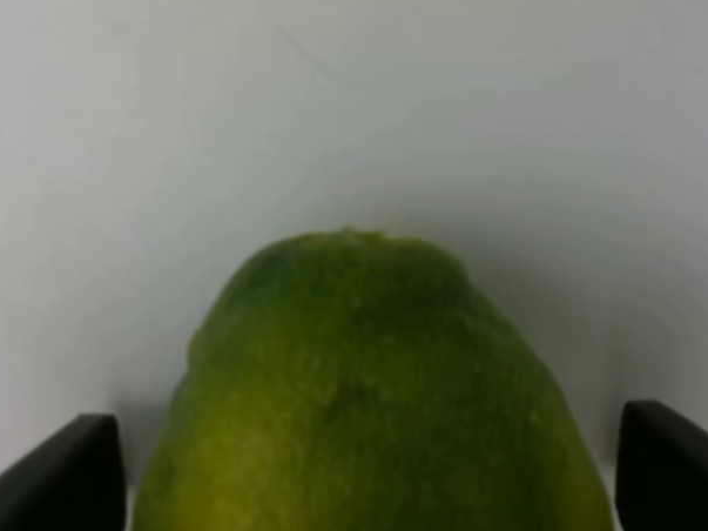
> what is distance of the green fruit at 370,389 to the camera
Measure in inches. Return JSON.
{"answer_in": 3}
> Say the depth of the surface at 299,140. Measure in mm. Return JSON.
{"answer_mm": 120}
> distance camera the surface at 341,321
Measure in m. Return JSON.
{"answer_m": 0.08}
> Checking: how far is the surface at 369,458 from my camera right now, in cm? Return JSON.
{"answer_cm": 8}
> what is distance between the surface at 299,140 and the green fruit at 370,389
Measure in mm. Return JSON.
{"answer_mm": 54}
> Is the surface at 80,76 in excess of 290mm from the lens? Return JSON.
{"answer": false}
